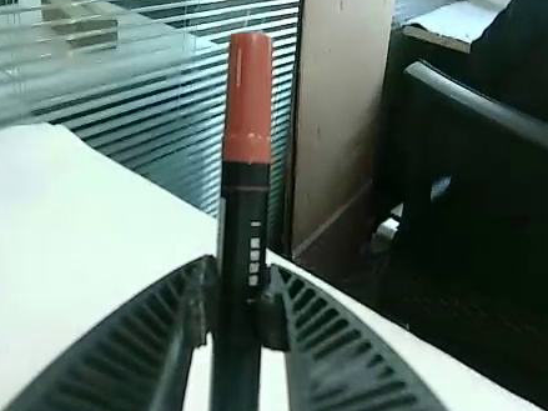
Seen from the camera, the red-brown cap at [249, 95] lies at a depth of 13 cm.
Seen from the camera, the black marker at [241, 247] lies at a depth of 13 cm.
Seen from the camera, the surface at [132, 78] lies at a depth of 91 cm.
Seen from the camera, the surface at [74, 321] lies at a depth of 46 cm.
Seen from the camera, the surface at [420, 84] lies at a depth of 59 cm.
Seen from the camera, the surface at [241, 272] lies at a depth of 13 cm.
